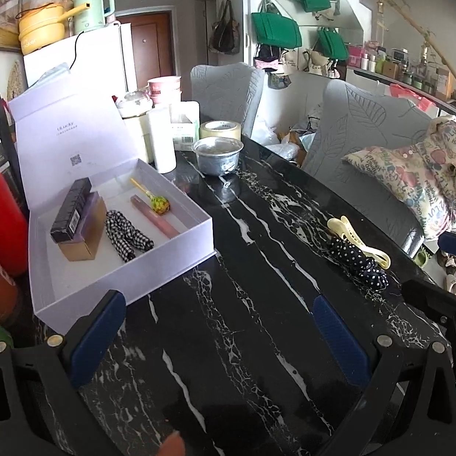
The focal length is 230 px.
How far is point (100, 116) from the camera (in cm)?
36.2
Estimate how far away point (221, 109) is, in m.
0.726
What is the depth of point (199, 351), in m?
0.194
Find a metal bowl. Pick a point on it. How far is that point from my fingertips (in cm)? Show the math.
Where the fingertips would meet: pixel (216, 285), depth ≈ 13.1 cm
Metal bowl: pixel (217, 165), depth ≈ 39.5 cm
Forward = object depth − fingertip depth = 39.5 − 13.1 = 26.4 cm
Right of the fingertips ≈ 0.1 cm
Down from the fingertips ≈ -14.3 cm
Total distance = √(forward² + right² + down²) = √(26.4² + 0.1² + (-14.3)²) = 30.0 cm
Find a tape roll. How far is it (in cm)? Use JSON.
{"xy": [213, 128], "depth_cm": 53.9}
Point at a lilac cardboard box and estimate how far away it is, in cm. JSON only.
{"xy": [73, 135], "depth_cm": 33.5}
